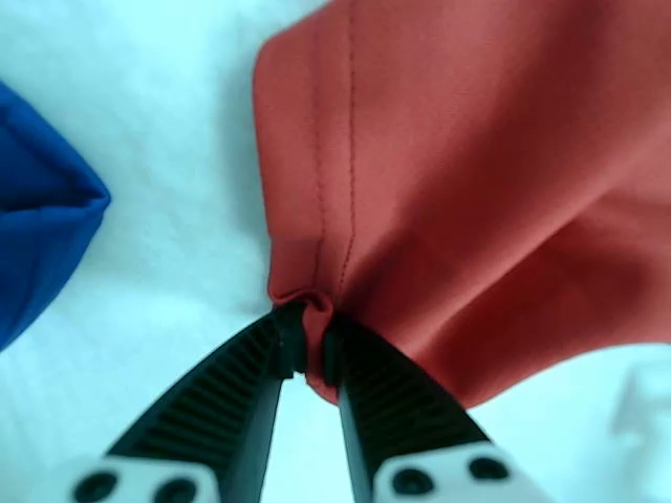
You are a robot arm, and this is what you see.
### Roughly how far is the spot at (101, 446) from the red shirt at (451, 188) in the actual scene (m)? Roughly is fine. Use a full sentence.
The distance separating the spot at (101, 446) and the red shirt at (451, 188) is roughly 0.14 m.

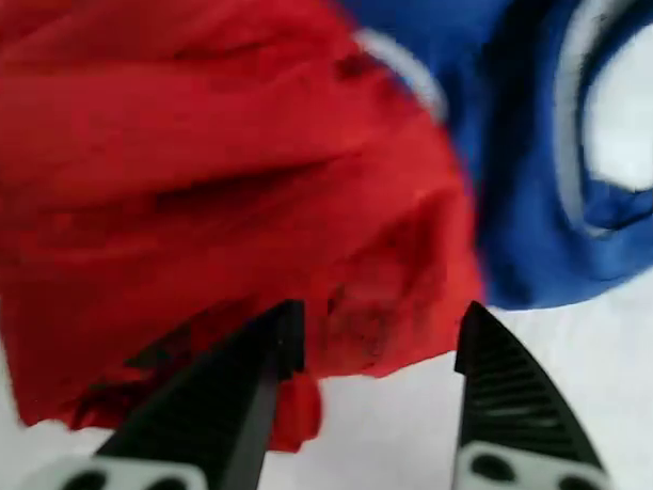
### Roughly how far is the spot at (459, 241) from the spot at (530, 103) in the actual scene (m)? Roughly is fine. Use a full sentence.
The distance separating the spot at (459, 241) and the spot at (530, 103) is roughly 0.05 m.

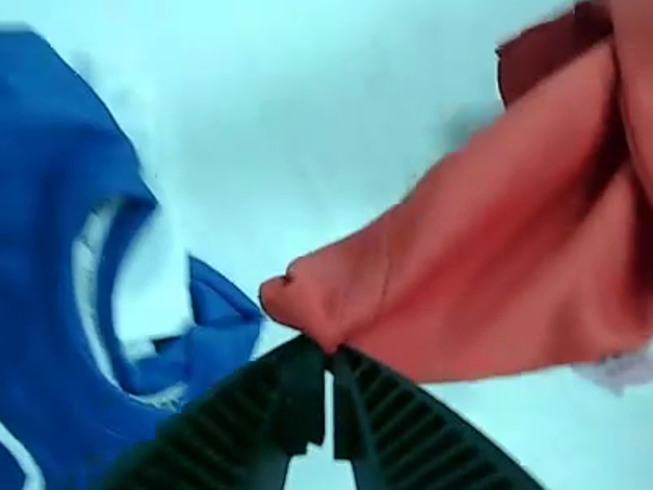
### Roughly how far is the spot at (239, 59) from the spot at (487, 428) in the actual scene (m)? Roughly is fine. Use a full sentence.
The distance separating the spot at (239, 59) and the spot at (487, 428) is roughly 0.17 m.

